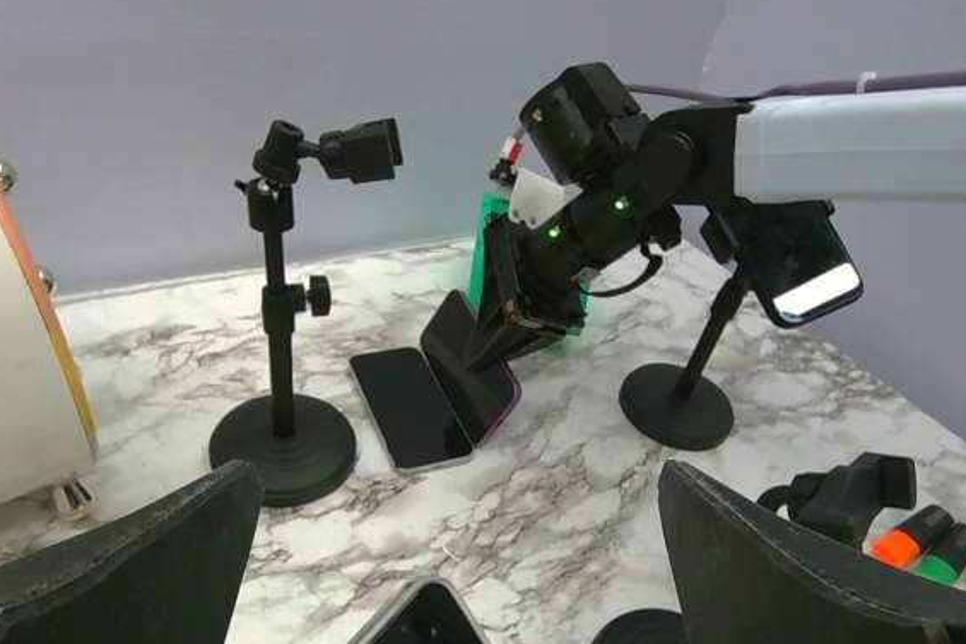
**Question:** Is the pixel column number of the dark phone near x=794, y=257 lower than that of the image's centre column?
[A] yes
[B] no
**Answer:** [B]

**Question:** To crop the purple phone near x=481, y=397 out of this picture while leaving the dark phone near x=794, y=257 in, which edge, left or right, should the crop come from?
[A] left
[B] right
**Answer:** [A]

